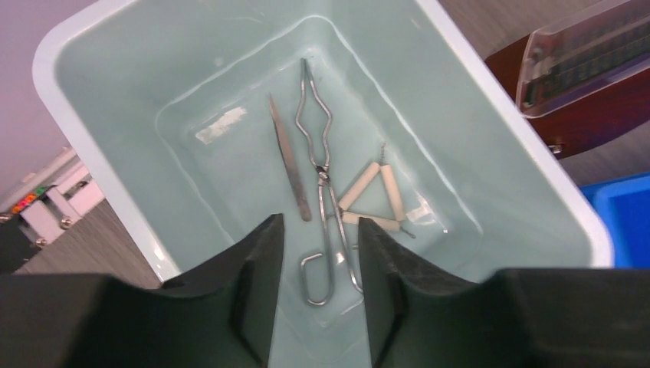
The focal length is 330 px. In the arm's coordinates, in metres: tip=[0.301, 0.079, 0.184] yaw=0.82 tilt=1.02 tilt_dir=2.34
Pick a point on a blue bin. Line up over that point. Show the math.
Blue bin: at (612, 191)
Where the gripper would land: (306, 229)
Error right in the image ≈ 0.229 m
Error up in the image ≈ 0.027 m
Image right, in the arm's axes = (cos(yaw), sin(yaw)) = (cos(0.82), sin(0.82)) = (0.682, 0.731)
Image up, in the arm's axes = (-sin(yaw), cos(yaw)) = (-0.731, 0.682)
Move = error right × image right + error up × image up = 0.229 × (0.682, 0.731) + 0.027 × (-0.731, 0.682) = (0.136, 0.186) m
Target = tip + move = (0.301, 0.079) + (0.136, 0.186) = (0.437, 0.265) m
Length of the move = √(0.136² + 0.186²) = 0.230 m
Already lined up (within 0.02 m)? 0.230 ≥ 0.02, so no
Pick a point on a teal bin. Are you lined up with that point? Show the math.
Teal bin: at (159, 70)
Where the gripper would land: (306, 229)
Error right in the image ≈ -0.109 m
Error up in the image ≈ 0.112 m
Image right, in the arm's axes = (cos(yaw), sin(yaw)) = (cos(0.82), sin(0.82)) = (0.682, 0.731)
Image up, in the arm's axes = (-sin(yaw), cos(yaw)) = (-0.731, 0.682)
Move = error right × image right + error up × image up = -0.109 × (0.682, 0.731) + 0.112 × (-0.731, 0.682) = (-0.156, -0.003) m
Target = tip + move = (0.301, 0.079) + (-0.156, -0.003) = (0.145, 0.076) m
Length of the move = √((-0.156)² + (-0.003)²) = 0.156 m
Lined up (within 0.02 m)? 0.156 ≥ 0.02, so no
